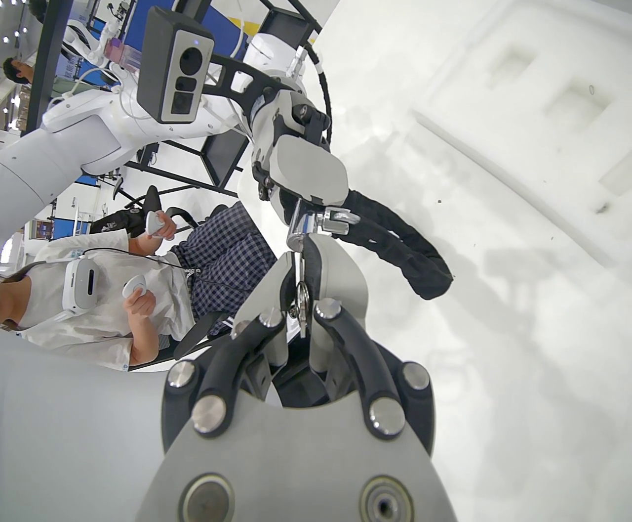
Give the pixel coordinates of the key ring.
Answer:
[301,298]

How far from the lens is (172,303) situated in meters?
0.777

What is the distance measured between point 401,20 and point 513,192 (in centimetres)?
36.0

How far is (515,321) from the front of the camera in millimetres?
266

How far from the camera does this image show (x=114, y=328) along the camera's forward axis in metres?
0.666

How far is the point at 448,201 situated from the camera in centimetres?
32.6

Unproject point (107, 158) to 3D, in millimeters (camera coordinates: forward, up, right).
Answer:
(341, 135, -299)

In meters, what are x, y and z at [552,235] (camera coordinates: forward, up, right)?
(0.250, 0.016, 0.287)

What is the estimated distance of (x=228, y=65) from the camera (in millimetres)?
201

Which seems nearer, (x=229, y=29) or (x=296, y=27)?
(x=296, y=27)

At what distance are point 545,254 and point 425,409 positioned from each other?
1.034 ft

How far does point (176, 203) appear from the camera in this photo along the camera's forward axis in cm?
246.2

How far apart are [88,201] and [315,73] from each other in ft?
18.215

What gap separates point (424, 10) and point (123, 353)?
1042 mm

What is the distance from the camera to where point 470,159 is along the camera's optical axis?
1.017 ft

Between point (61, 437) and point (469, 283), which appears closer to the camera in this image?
point (61, 437)

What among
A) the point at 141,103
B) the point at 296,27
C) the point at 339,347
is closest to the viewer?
the point at 339,347

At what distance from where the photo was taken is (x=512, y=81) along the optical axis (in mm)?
257

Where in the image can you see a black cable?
(395, 233)
